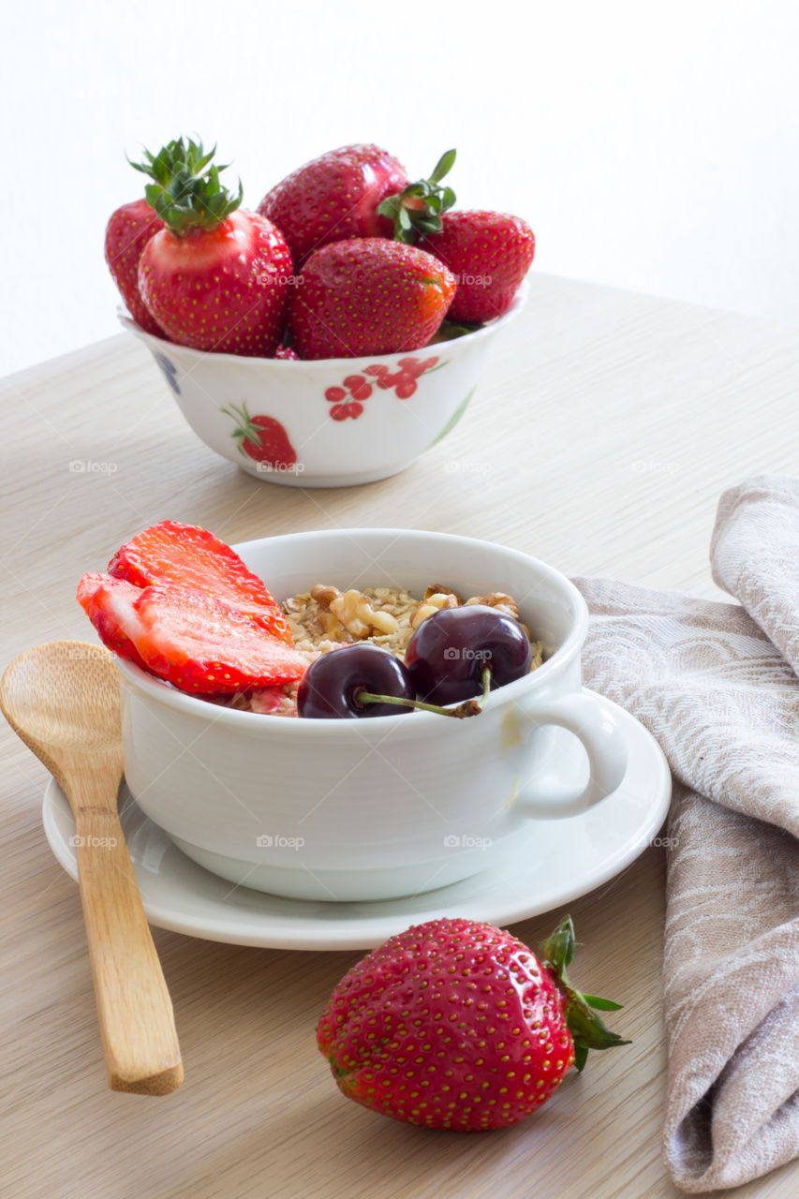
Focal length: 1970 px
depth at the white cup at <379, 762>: 435 mm
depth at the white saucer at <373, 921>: 447 mm
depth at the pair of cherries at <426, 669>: 449 mm
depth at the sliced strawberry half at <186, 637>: 458 mm
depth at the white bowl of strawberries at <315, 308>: 659 mm
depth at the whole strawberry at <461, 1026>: 396 mm
